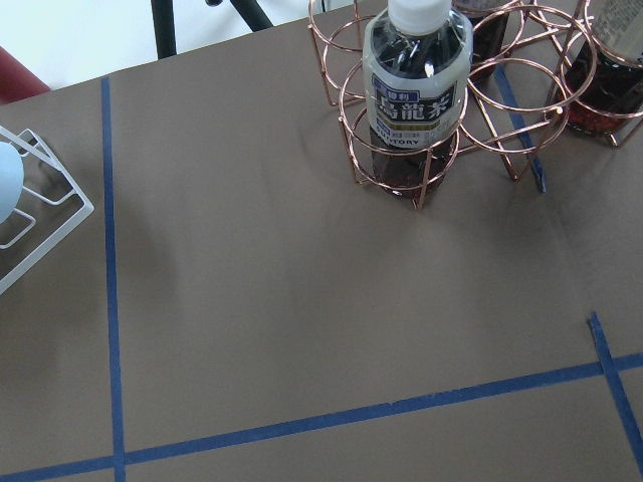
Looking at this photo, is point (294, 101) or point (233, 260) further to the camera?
point (294, 101)

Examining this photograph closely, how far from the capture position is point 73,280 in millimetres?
454

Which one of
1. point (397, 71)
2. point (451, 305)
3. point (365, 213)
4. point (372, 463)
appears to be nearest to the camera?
point (397, 71)

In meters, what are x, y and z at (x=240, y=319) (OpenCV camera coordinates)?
(-0.072, 0.067, 0.414)

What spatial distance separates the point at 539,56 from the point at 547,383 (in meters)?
0.296

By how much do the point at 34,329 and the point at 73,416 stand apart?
0.095m

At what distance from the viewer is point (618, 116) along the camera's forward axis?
36.0 cm

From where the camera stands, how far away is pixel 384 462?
1.183ft

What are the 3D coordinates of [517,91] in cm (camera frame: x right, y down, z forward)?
(18.1, -14.1, 43.3)

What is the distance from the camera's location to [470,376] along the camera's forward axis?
14.48 inches

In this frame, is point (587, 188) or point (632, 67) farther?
point (587, 188)

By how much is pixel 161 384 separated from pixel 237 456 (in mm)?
93

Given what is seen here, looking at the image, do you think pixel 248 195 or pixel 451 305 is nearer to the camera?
pixel 451 305

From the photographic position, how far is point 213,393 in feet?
1.311

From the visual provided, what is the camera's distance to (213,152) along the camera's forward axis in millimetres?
470

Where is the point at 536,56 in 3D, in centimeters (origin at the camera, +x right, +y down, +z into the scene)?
(20.1, -17.6, 43.9)

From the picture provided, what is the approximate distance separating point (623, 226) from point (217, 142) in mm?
374

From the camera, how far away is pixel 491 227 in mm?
399

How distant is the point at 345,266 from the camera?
41.2 centimetres

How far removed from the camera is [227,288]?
0.425 m

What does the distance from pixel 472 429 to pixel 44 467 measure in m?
0.365

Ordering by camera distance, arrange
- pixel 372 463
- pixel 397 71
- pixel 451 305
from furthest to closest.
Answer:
pixel 451 305, pixel 372 463, pixel 397 71

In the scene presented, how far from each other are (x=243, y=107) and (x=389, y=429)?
33.4cm
